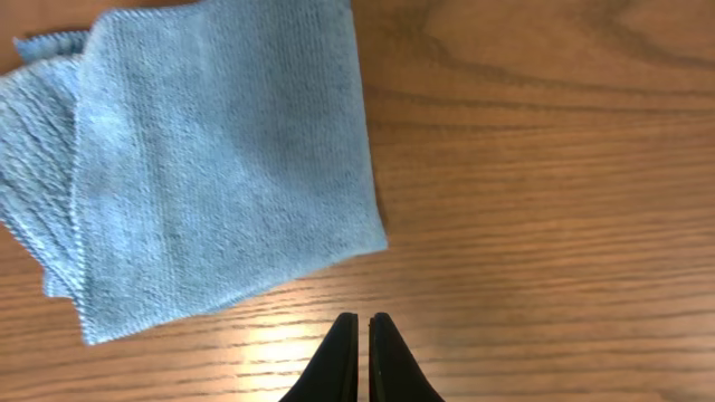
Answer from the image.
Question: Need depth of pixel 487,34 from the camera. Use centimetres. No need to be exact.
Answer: Around 20 cm.

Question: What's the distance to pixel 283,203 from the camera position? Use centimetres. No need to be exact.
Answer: That's 16 cm.

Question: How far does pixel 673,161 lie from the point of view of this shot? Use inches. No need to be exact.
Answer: It's about 9 in away.

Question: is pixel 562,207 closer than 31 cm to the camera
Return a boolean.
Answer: True

